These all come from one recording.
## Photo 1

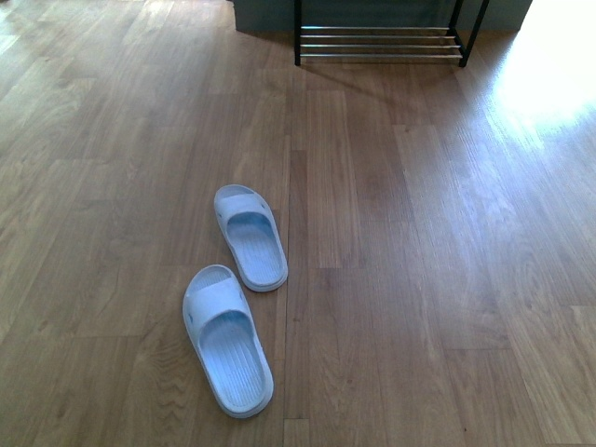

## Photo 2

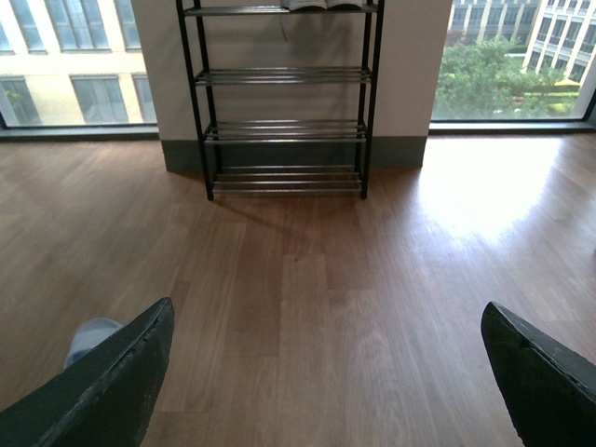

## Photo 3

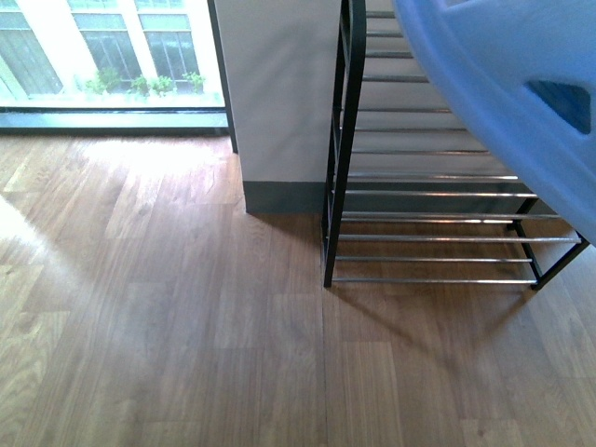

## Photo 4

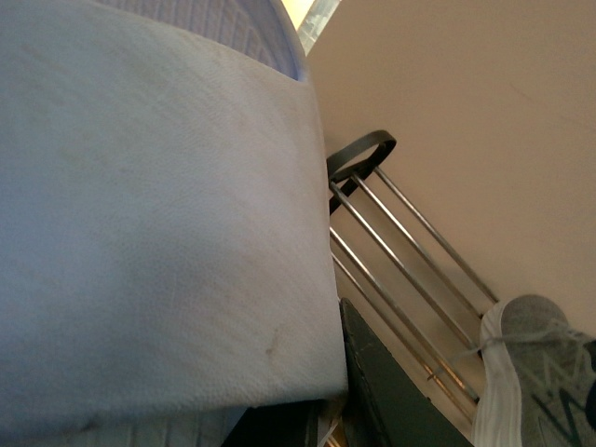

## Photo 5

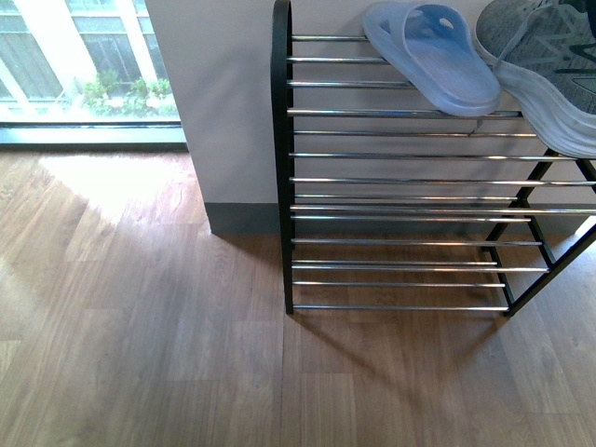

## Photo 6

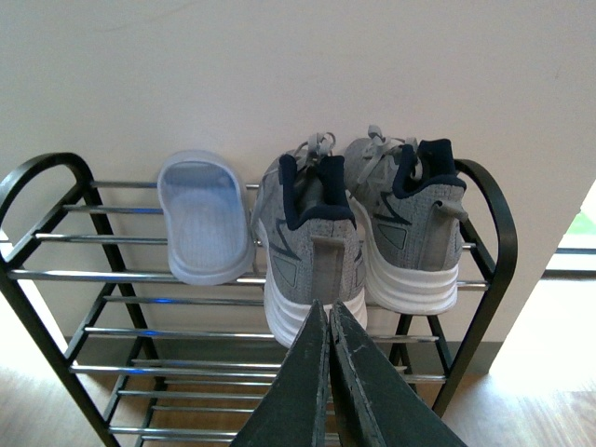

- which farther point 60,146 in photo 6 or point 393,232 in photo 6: point 60,146 in photo 6
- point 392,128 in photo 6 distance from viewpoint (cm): 45.7
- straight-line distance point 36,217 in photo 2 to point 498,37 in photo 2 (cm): 180.4
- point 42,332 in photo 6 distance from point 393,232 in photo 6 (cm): 38.1
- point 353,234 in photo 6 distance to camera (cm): 21.8
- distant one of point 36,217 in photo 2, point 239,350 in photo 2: point 36,217 in photo 2
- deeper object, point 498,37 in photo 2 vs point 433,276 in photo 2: point 498,37 in photo 2
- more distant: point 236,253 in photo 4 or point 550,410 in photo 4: point 550,410 in photo 4
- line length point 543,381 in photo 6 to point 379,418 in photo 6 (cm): 100.7
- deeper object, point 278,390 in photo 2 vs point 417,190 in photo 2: point 417,190 in photo 2
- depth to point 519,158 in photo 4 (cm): 37.1
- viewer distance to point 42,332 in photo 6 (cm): 39.4
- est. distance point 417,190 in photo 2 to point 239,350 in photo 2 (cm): 80.3
